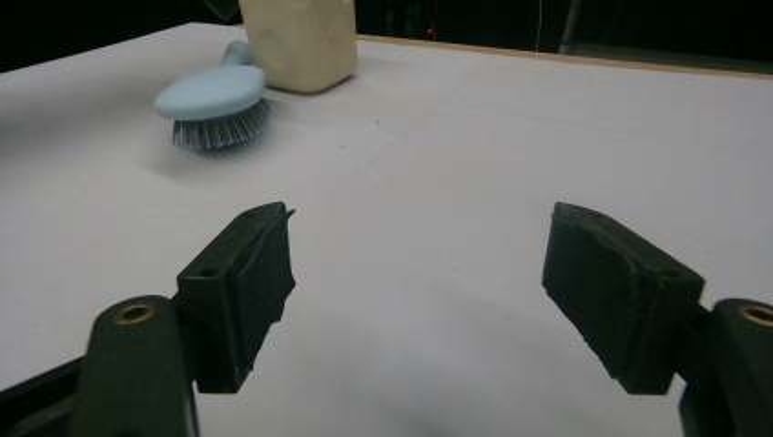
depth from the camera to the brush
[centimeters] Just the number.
24.6
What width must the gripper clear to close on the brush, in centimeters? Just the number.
7.2
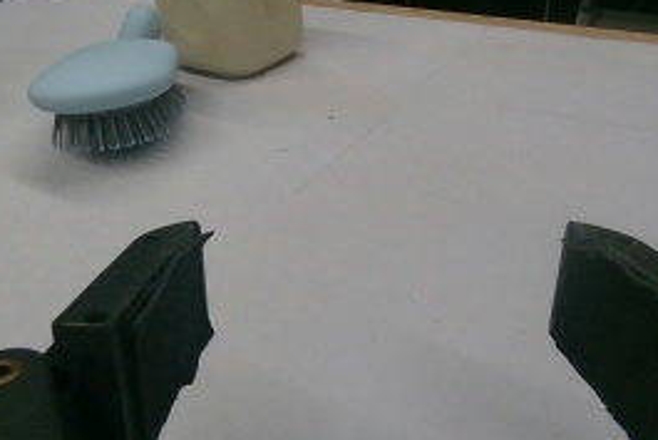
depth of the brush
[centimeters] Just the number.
24.8
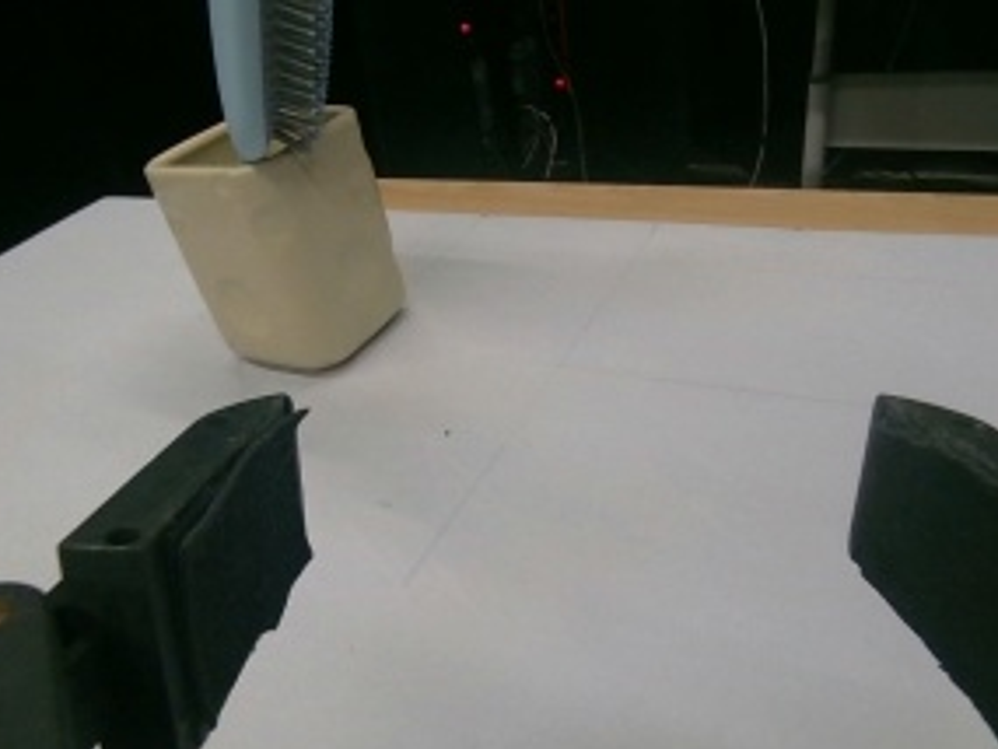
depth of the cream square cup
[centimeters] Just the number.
32.9
